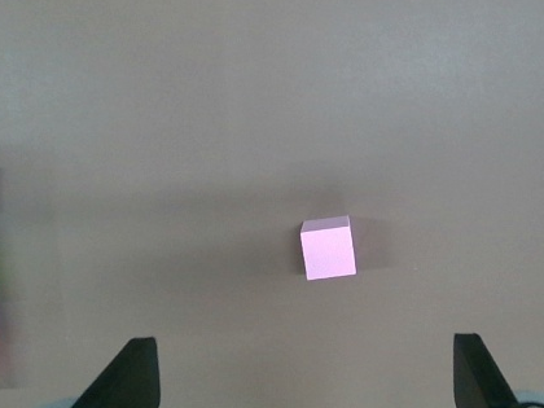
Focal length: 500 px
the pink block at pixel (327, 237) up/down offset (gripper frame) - 8.3 cm down.
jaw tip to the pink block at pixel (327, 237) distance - 44.2 cm.
